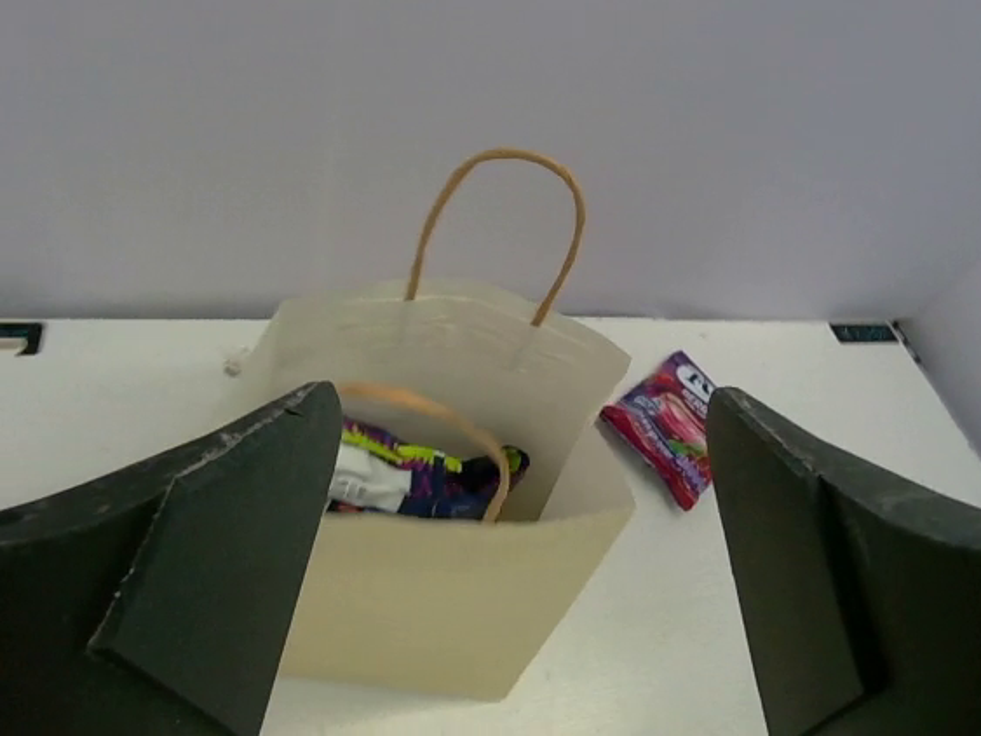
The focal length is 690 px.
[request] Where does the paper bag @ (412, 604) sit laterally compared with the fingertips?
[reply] Left by 6.5 centimeters.
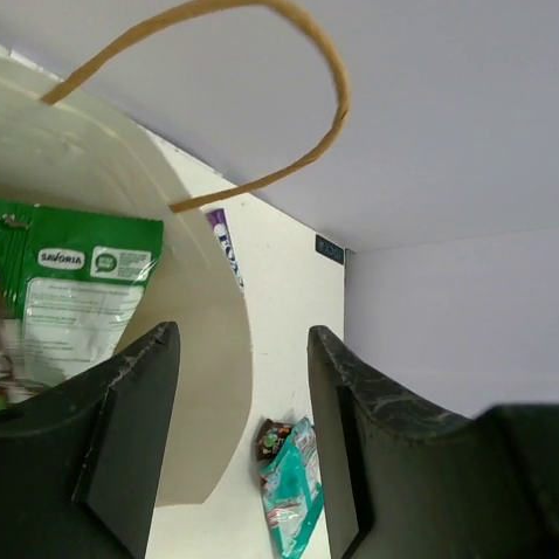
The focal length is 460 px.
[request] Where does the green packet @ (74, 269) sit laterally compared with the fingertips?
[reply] Left by 8.4 centimeters.
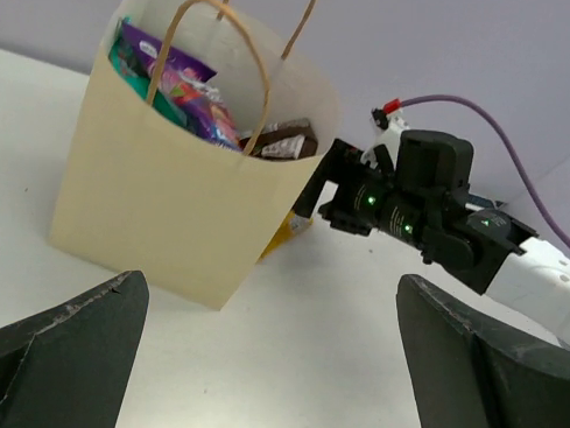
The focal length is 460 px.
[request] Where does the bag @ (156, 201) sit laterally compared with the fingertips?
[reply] Left by 10.9 centimeters.
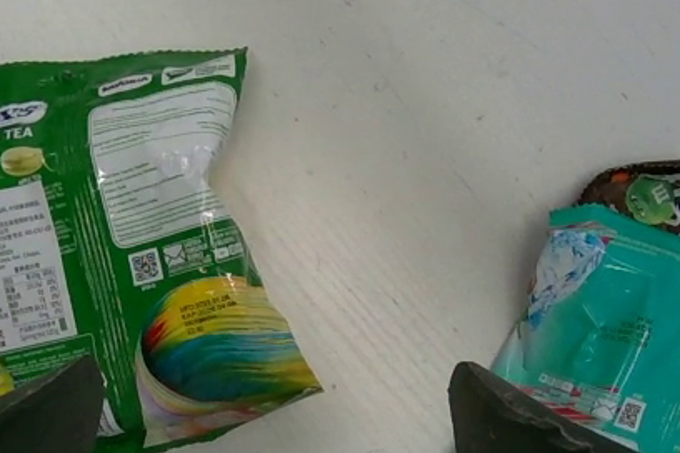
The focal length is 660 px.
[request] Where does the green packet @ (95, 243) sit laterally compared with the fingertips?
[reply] Left by 7.0 centimeters.
